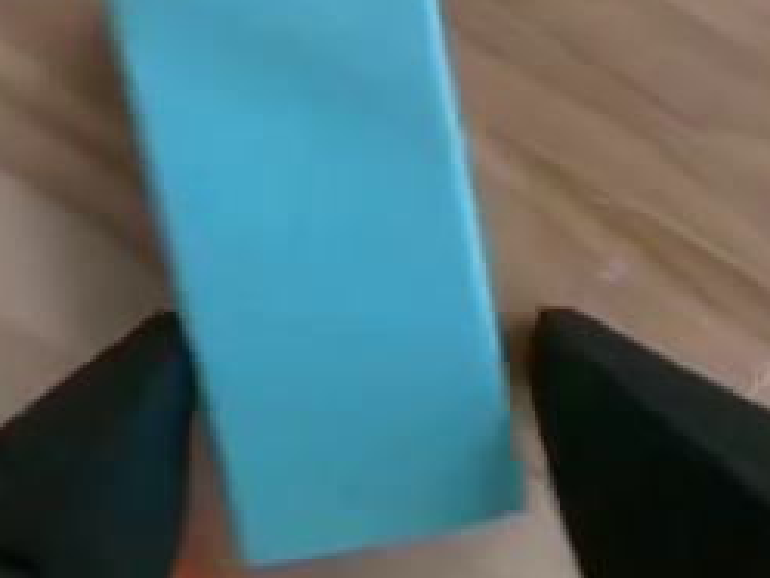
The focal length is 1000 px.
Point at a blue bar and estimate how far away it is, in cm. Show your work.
Pixel: (316, 224)
Edge pixels: (167, 270), (473, 209)
Apparent size = √((473 - 167)² + (270 - 209)²) = 312 px
True size ≈ 3.0 cm
Depth = focal length × true size / apparent size = 1000 × 3.0 / 312 = 9.6 cm
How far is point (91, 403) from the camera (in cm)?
8.1
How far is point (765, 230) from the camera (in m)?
0.112
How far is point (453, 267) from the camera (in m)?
0.096
